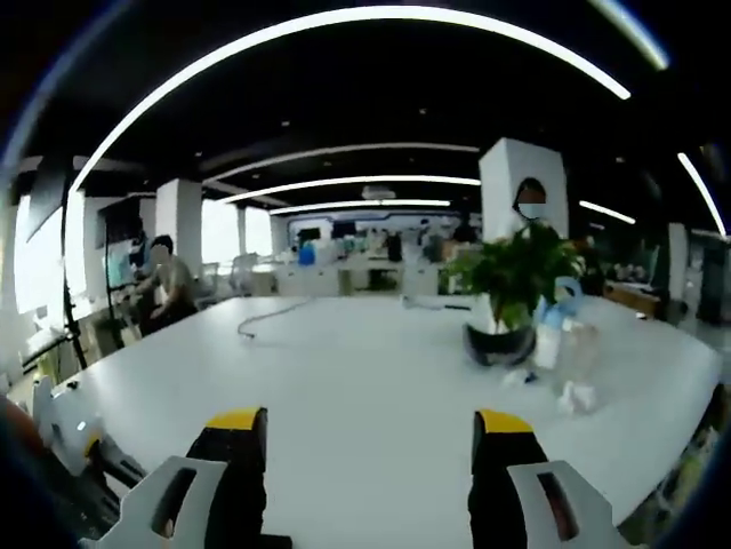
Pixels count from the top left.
How far off is the point at (310, 261) from whoever took this picture in inches? Digits only.

130.0

Find the real distance, not the image one, between the point at (310, 261) and the point at (230, 419). Give it in inches. Digits only.

131.7

How far away does the point at (563, 283) sit from the point where this was shot in inches? Digits only.

14.5

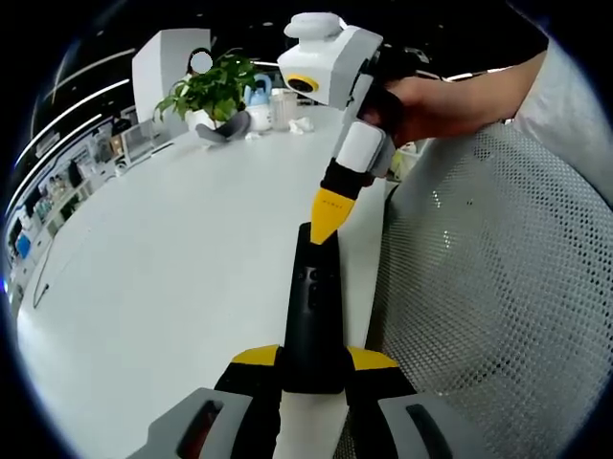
How far off is the point at (294, 231) from whoever took this picture in inches? Digits only.

8.2

Find the real distance, not the image one, between the point at (342, 242) and the point at (294, 231). Give it in inches. Digits only.

2.0

How far away does the point at (248, 258) sit from the point where this was shot in inches? Digits only.

7.2

